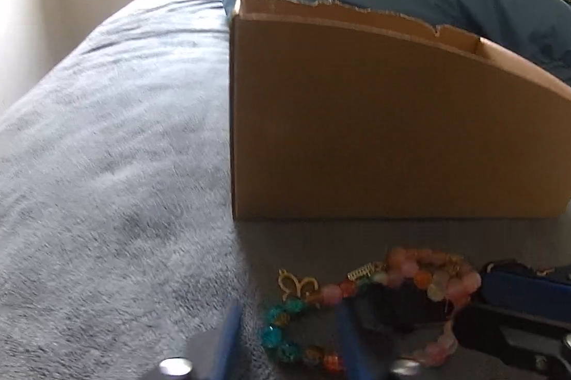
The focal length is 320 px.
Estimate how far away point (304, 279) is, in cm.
15.1
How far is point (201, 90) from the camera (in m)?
0.309
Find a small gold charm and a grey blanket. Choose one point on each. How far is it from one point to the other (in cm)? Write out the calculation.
Small gold charm: at (306, 286), depth ≈ 15.0 cm
Grey blanket: at (82, 244), depth ≈ 15.3 cm
Gap in the image plane ≈ 12.5 cm
Depth gap = 15.3 - 15.0 = 0.3 cm
Straight-line distance = √(gap in the image plane² + depth gap²) = √(12.5² + 0.3²) = 12.5 cm
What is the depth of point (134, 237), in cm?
16.0
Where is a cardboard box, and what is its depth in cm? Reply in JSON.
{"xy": [361, 114], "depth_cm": 13.8}
